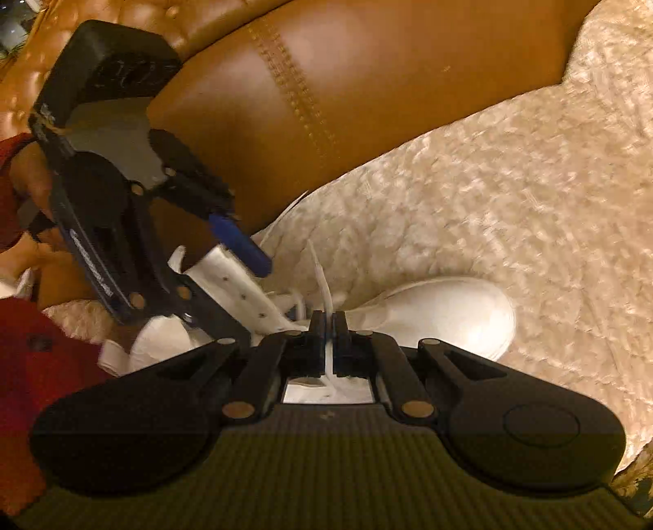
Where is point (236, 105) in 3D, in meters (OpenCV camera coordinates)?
(-0.133, -0.217, 0.372)

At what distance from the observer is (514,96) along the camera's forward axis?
388mm

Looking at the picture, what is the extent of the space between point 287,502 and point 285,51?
44.8 centimetres

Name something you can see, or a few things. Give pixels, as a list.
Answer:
- white shoelace (322, 285)

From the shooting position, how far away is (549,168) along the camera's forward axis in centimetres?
31.9

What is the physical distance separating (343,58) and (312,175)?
7.06 inches

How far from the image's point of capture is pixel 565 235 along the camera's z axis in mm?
280

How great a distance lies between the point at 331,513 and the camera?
3.5 cm

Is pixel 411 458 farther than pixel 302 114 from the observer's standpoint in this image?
No

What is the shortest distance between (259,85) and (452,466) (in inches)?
17.34

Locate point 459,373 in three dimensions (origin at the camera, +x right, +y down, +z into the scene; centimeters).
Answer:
(3.3, 2.9, 6.9)

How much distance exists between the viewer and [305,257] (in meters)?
0.41

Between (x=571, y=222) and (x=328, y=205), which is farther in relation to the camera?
(x=328, y=205)

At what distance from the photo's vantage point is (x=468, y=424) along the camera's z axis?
0.05 m

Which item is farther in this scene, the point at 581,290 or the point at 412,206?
the point at 412,206

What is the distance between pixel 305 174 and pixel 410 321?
283 mm

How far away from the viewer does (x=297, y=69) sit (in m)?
0.36

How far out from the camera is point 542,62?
1.151 feet
